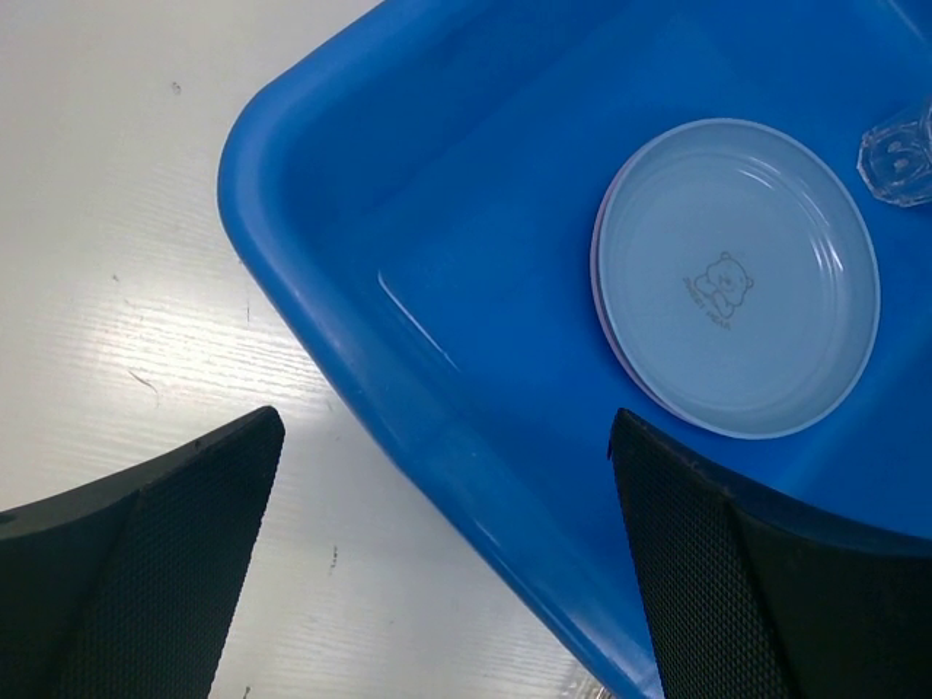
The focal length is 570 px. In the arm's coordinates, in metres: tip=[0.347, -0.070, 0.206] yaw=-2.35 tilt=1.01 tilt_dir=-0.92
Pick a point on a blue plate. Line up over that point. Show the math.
Blue plate: at (736, 277)
Spot straight below the gripper: (417, 418)
Error right in the picture ≈ 0.219 m
Error up in the picture ≈ 0.091 m
Picture right, in the arm's axes = (cos(yaw), sin(yaw)) = (cos(-2.35), sin(-2.35)) = (-0.703, -0.711)
Picture up, in the arm's axes = (-sin(yaw), cos(yaw)) = (0.711, -0.703)
Move = error right × picture right + error up × picture up = 0.219 × (-0.703, -0.711) + 0.091 × (0.711, -0.703) = (-0.089, -0.220) m
New position = tip + move = (0.347, -0.070) + (-0.089, -0.220) = (0.258, -0.290) m
Distance to move = √((-0.089)² + (-0.220)²) = 0.237 m
Lined up before moving (within 0.02 m)? 0.237 ≥ 0.02, so no
